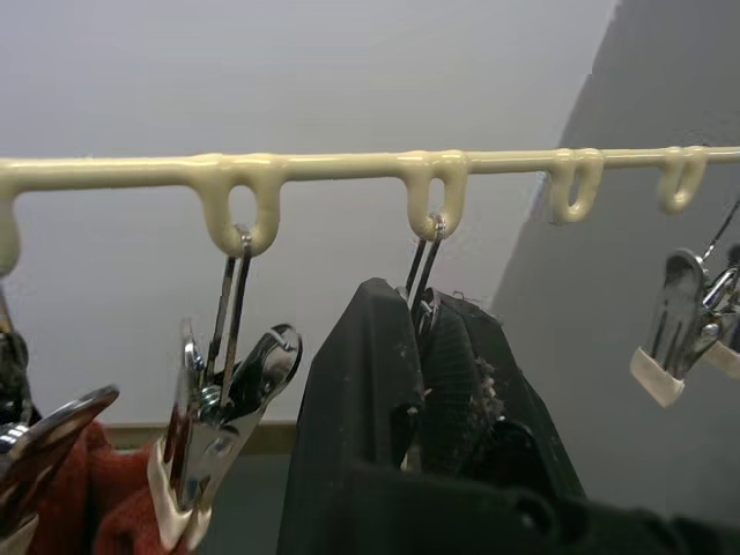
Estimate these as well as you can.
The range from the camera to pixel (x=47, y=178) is 9.0 cm.
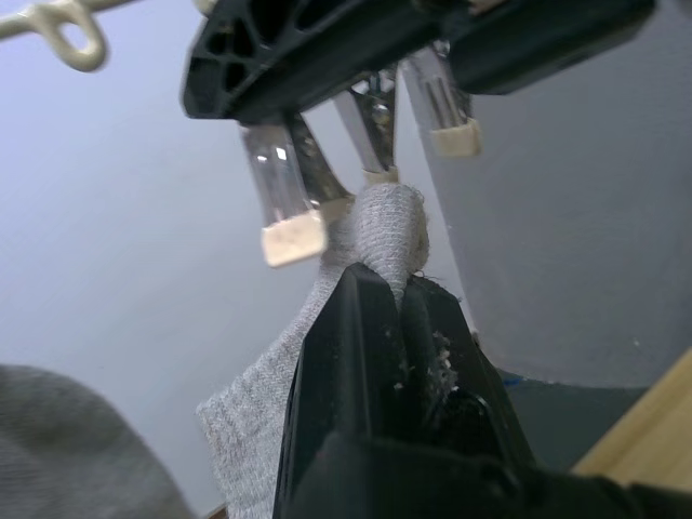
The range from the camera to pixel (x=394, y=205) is 10.0 cm.
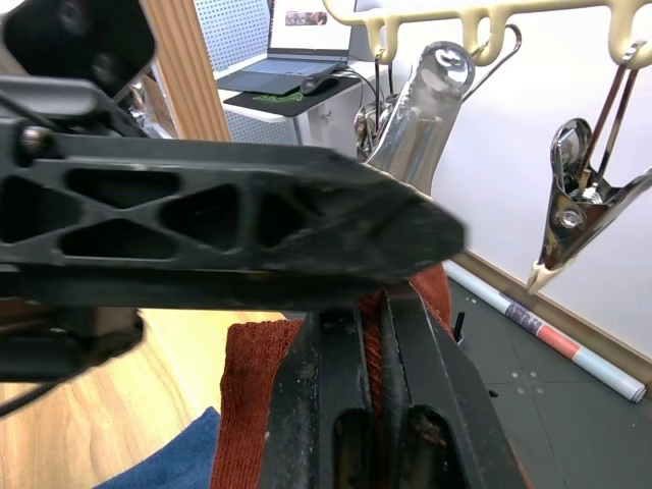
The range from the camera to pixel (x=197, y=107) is 42.5 cm.
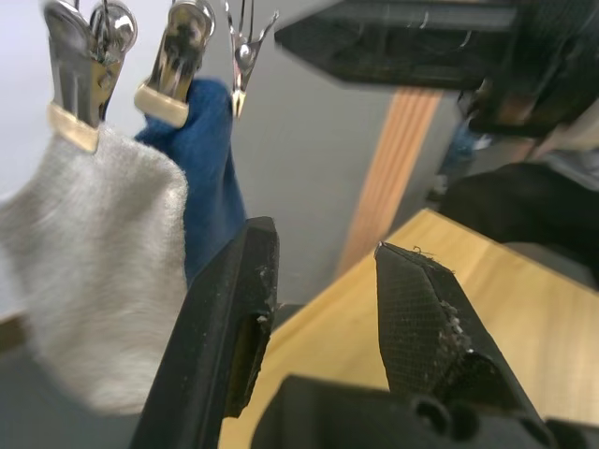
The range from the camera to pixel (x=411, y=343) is 7.4 cm.
